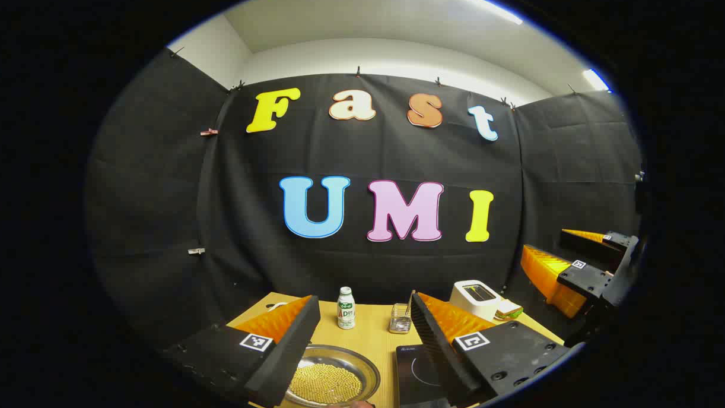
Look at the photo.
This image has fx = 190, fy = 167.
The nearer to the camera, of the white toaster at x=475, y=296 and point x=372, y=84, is the white toaster at x=475, y=296.
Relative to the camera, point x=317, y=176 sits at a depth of 0.83m.
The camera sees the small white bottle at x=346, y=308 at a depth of 0.55m.
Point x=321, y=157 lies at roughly 0.84m from the camera.
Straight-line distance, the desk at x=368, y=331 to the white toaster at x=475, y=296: 0.40m.
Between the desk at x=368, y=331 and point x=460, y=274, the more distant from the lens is point x=460, y=274.
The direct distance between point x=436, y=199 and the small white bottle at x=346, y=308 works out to 0.65m.
